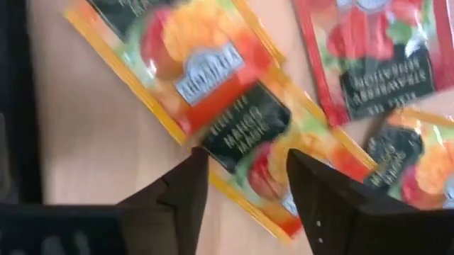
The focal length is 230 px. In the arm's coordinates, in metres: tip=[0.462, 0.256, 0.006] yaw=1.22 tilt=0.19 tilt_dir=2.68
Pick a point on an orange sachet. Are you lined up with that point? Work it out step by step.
Orange sachet: at (269, 153)
Going straight down, the gripper lands at: (246, 162)
Offset right in the image ≈ 0.011 m
Offset up in the image ≈ 0.004 m
Image right, in the arm's axes = (cos(yaw), sin(yaw)) = (cos(1.22), sin(1.22)) = (0.344, 0.939)
Image up, in the arm's axes = (-sin(yaw), cos(yaw)) = (-0.939, 0.344)
Move = offset right · image right + offset up · image up = 0.011 · (0.344, 0.939) + 0.004 · (-0.939, 0.344) = (0.000, 0.012) m
New position = tip + move = (0.462, 0.256) + (0.000, 0.012) = (0.462, 0.268) m
Distance to move = √(0.000² + 0.012²) = 0.012 m
Lined up (within 0.02 m)? 0.012 < 0.02, so yes
